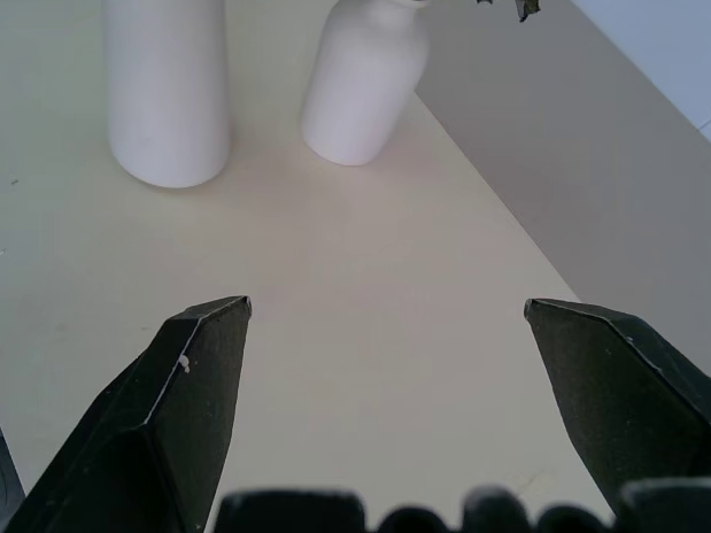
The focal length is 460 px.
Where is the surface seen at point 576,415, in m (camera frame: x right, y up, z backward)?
(0.041, -0.028, -0.085)

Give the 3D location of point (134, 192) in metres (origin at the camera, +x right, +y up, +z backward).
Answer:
(-0.156, 0.052, -0.319)

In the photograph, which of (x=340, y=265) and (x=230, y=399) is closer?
(x=230, y=399)

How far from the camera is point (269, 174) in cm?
36.8

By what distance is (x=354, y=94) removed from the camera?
0.329 meters

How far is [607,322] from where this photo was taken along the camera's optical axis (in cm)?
7.4

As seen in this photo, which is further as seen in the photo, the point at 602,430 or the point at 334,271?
the point at 334,271

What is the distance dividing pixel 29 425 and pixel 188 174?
0.179 metres

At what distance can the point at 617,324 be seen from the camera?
0.073m

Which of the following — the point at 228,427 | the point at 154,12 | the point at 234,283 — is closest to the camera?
the point at 228,427

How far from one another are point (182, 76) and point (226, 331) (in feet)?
0.713

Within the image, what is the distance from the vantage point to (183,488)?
0.214 ft

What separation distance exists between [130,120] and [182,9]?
8.6 centimetres

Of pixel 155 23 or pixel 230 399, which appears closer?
pixel 230 399

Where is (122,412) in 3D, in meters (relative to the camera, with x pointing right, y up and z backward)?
(-0.031, -0.019, -0.059)

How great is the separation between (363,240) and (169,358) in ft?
1.015

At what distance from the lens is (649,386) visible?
6.6 cm

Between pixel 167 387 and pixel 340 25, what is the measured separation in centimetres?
30.6

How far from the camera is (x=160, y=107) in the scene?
26.8cm

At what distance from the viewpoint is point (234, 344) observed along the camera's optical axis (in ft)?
0.310

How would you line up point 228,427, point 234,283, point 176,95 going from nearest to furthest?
point 228,427 < point 176,95 < point 234,283

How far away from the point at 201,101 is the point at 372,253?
16.9cm

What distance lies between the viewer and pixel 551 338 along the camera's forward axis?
0.092 metres
